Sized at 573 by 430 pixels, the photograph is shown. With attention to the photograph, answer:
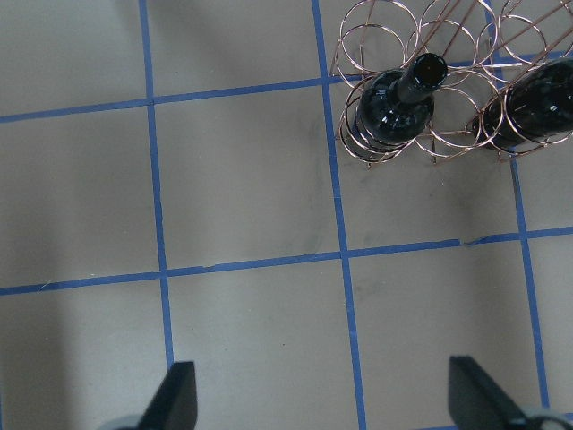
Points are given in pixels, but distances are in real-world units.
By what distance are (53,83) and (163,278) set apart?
0.312 metres

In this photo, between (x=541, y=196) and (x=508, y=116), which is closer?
(x=508, y=116)

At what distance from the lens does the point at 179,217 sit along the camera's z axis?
558 mm

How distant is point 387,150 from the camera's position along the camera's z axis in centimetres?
44.7

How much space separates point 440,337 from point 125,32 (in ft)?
1.951

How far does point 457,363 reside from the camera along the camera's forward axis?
0.140 metres

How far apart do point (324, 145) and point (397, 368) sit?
30.8cm

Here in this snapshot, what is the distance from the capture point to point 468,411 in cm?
12.9

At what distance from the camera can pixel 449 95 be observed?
55.8 centimetres

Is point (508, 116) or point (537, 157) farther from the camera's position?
point (537, 157)

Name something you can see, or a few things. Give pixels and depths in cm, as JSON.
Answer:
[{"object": "basket", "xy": [430, 36], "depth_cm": 55.0}]

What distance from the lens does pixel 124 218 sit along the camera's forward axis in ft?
1.837

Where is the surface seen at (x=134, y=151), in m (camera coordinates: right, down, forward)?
(-0.215, -0.083, 0.565)

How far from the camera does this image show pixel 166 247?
55.6 centimetres

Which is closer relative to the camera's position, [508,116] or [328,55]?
[508,116]

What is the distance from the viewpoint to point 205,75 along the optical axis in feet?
1.867

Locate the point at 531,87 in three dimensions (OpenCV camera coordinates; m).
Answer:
(0.239, -0.125, 0.411)

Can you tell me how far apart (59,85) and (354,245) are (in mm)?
463
